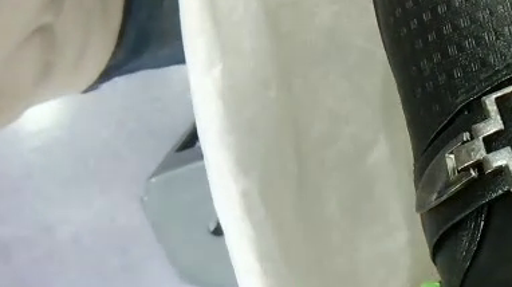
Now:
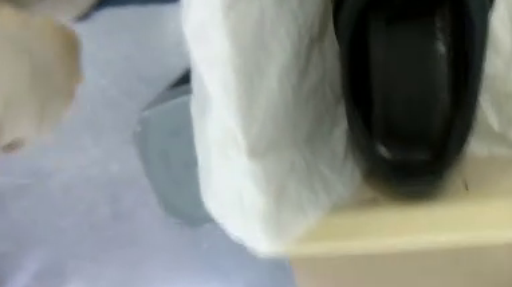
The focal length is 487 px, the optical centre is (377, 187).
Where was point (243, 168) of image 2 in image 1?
out of view
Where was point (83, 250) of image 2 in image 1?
out of view
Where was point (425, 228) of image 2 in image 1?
out of view
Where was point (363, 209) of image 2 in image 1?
out of view
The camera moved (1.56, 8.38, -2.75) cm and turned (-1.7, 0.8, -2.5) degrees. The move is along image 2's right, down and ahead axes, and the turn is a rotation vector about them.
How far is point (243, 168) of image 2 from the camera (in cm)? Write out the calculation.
In image 1: out of view, so can't triangulate
Depth ≈ 21.5 cm
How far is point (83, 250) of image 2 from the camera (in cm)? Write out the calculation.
In image 1: out of view, so can't triangulate
Depth ≈ 149.1 cm
